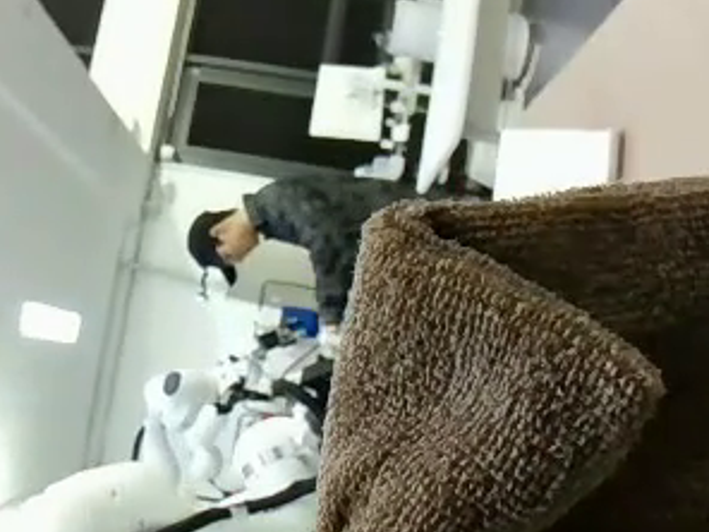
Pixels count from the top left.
Operator: Next: the spot at pixel x=425, y=461 or the spot at pixel x=161, y=104, which is closer to the camera?
Robot: the spot at pixel x=425, y=461
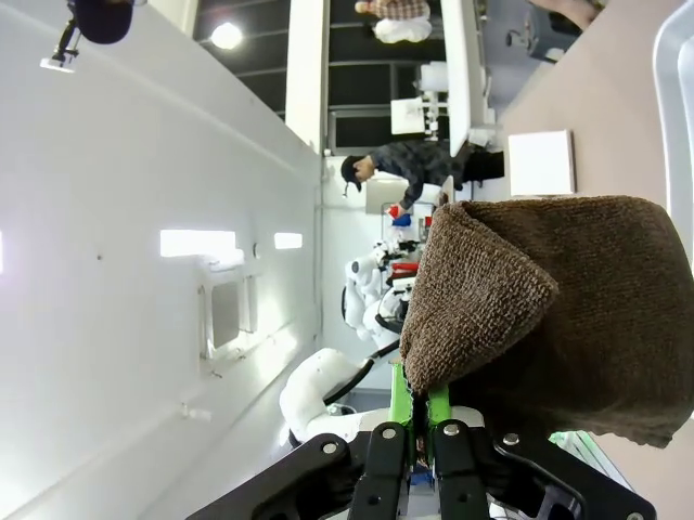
Operator: Next: the knitted cloth at x=564, y=314 or the spot at pixel x=196, y=437, which is closer to the camera?
Robot: the knitted cloth at x=564, y=314
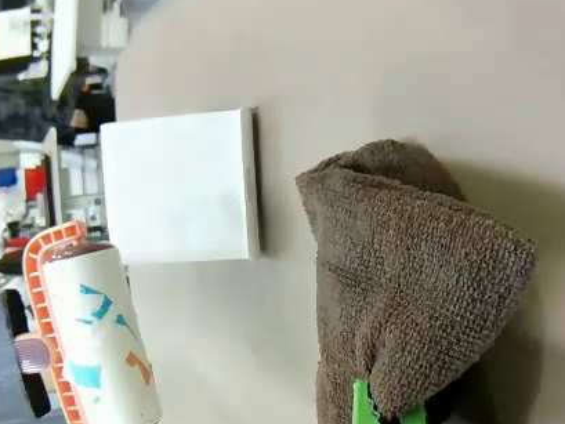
Operator: Next: the spot at pixel x=498, y=379 or the cloth at x=419, y=278, which is closer to the camera?
Robot: the cloth at x=419, y=278
